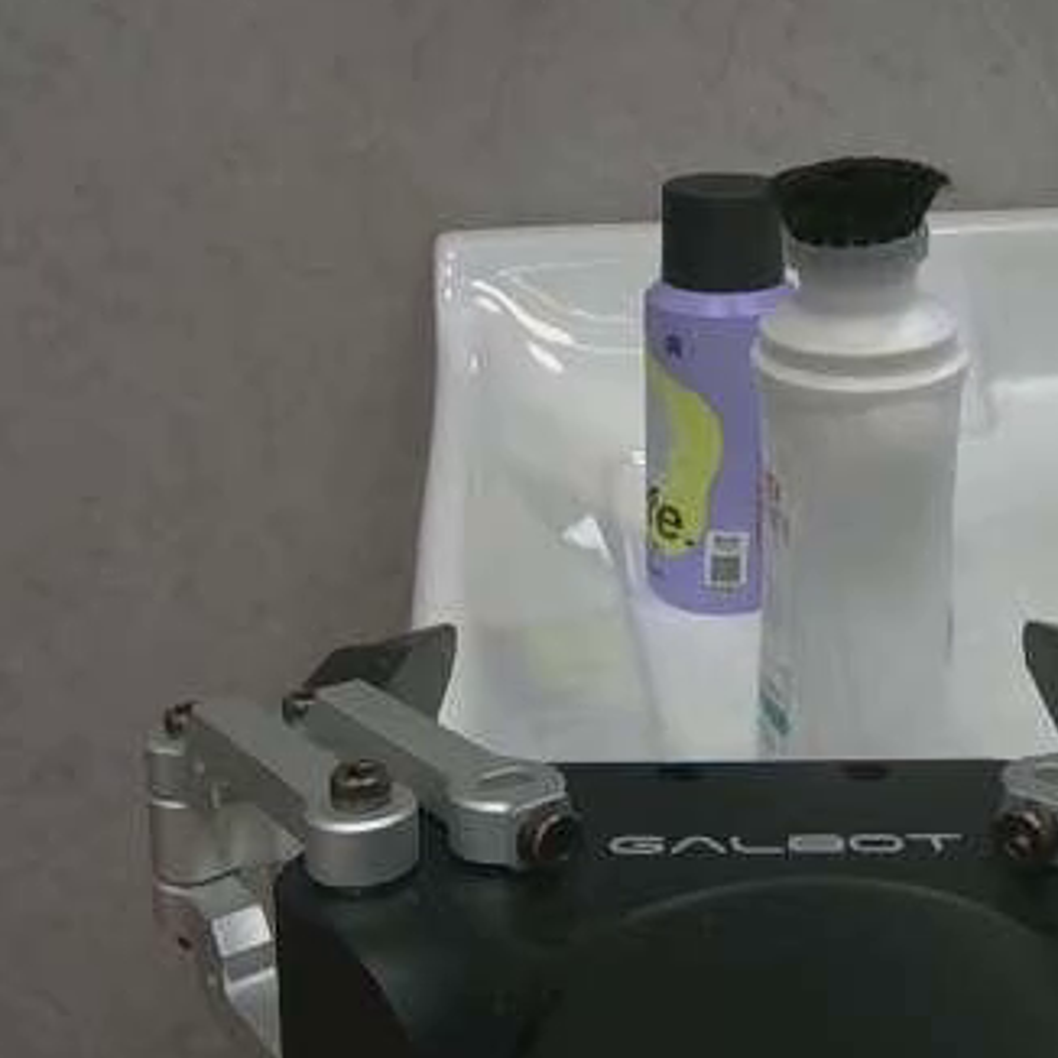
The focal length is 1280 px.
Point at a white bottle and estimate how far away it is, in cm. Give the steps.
Location: (864, 504)
Edges: (764, 457), (955, 457)
Size in pixels = 955 − 764 = 191 px
True size ≈ 3.5 cm
Depth = focal length × true size / size in pixels = 1280 × 3.5 / 191 = 23.5 cm
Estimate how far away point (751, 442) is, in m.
0.34
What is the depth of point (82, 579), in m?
0.53
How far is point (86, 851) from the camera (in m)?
0.57
